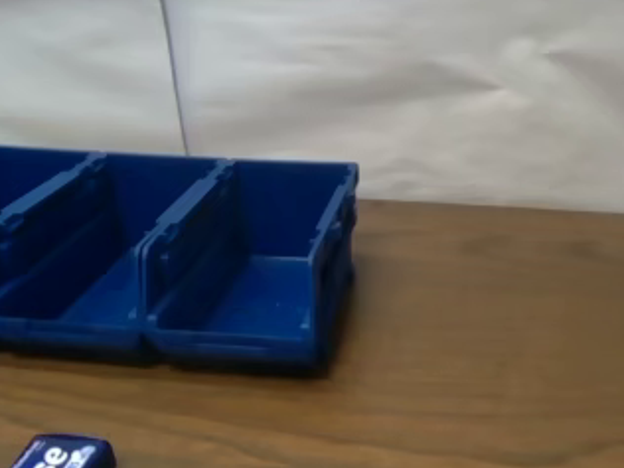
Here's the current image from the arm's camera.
Q: Depth difference? the point at <342, 129> vs. the point at <293, 419>. Measure in centimetres.
A: about 24.3 cm
Q: What's the 3D distance the point at <226, 419> to the point at <376, 212>? Measure in centimetres.
A: about 28.9 cm
Q: How long would a straight line from the point at <457, 413> to the point at <488, 107> be? Measure in centimetres.
A: about 30.7 cm
Q: How far is the point at <218, 378> from the point at <342, 129>? Measure in centimetres.
A: about 28.7 cm
Q: From this vantage point, how far off is the point at <488, 107>? Measure in centimetres.
A: about 55.9 cm
